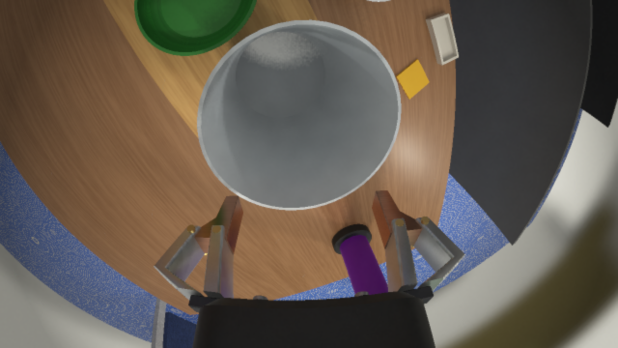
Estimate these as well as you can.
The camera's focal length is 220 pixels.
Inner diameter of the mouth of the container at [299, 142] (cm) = 11.9
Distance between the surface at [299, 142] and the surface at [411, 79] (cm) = 20.2
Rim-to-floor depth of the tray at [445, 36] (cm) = 0.8
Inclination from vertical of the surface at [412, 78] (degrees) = 90
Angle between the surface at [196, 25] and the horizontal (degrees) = 0
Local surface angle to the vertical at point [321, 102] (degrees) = 2
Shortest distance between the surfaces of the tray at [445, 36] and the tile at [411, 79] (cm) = 3.1
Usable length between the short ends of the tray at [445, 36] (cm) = 6.5
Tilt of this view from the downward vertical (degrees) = 38
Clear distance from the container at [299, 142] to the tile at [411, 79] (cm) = 10.5
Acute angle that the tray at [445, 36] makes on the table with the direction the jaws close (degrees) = 63
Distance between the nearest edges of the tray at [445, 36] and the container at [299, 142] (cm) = 16.7
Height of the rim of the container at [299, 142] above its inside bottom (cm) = 16.0
